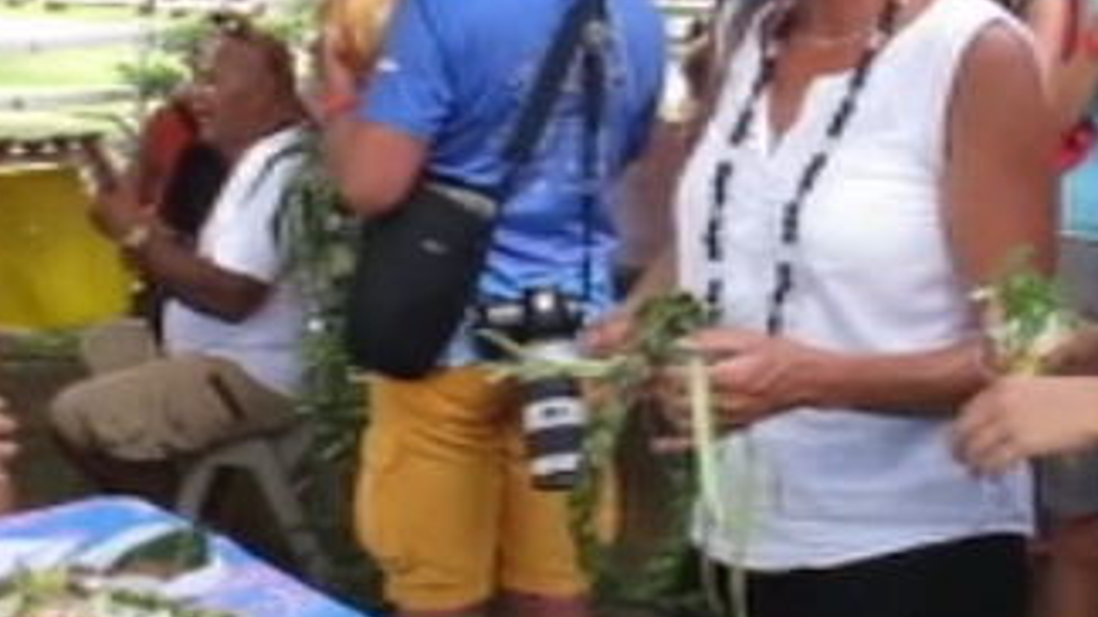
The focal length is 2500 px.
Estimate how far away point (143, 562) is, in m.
3.422
